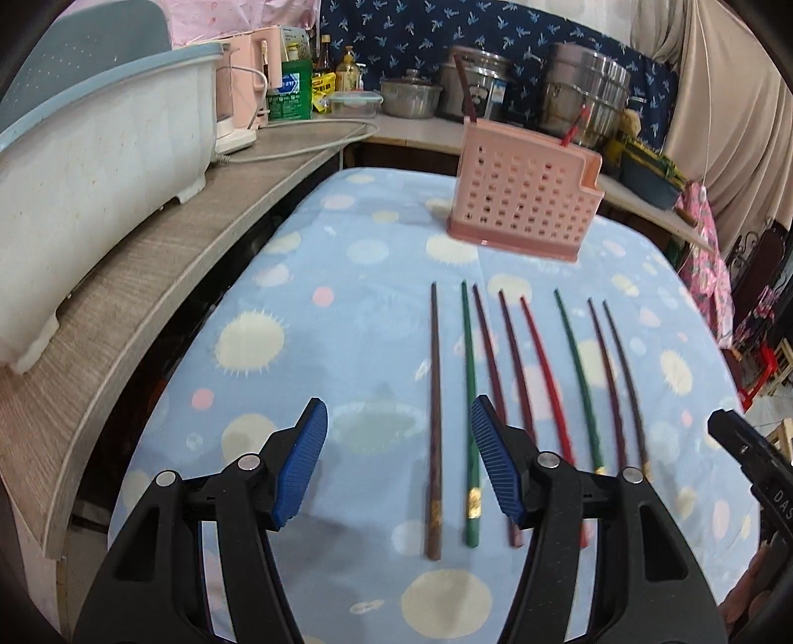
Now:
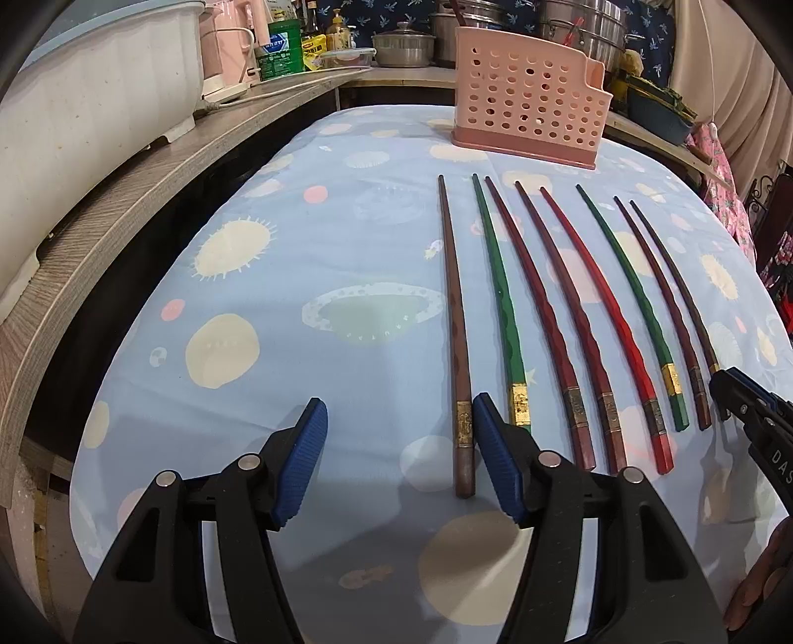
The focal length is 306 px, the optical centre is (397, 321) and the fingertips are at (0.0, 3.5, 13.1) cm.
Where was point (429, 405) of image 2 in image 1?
[412, 502]
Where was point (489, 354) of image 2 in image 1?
[457, 464]
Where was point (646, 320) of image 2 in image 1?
[589, 431]
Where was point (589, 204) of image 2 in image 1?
[562, 312]
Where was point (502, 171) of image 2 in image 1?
[489, 276]
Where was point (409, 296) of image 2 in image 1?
[401, 415]
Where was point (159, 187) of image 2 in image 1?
[182, 280]
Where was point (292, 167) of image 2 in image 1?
[299, 251]
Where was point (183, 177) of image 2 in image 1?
[203, 267]
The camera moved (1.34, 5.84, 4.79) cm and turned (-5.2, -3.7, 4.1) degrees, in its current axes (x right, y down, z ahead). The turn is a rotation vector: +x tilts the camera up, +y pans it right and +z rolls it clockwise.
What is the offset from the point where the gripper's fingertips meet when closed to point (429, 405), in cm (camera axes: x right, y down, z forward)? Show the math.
Match in image 1: (412, 502)
Lens distortion: too large to triangulate
Depth by eye ≈ 12.4 cm
Right of the camera = (x - centre x) × depth / focal length = (429 - 397) × 12.4 / 306 = 1.3 cm
Down from the camera = (y - centre y) × depth / focal length = (405 - 321) × 12.4 / 306 = 3.4 cm
From the fingertips = (right, down, depth) - fingertips = (1.3, 3.4, 12.4) - (0.0, 3.5, 13.1) = (1.3, -0.1, -0.7) cm
Between the fingers? yes
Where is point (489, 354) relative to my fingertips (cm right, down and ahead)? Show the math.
Match in image 1: (457, 464)
Lens distortion: too large to triangulate
Depth by eye ≈ 13.8 cm
Right of the camera ≈ 4.3 cm
Down from the camera ≈ 1.6 cm
From the fingertips = (right, down, depth) - fingertips = (4.3, 1.6, 13.8) - (0.0, 3.5, 13.1) = (4.3, -1.9, 0.7) cm
Between the fingers? maybe
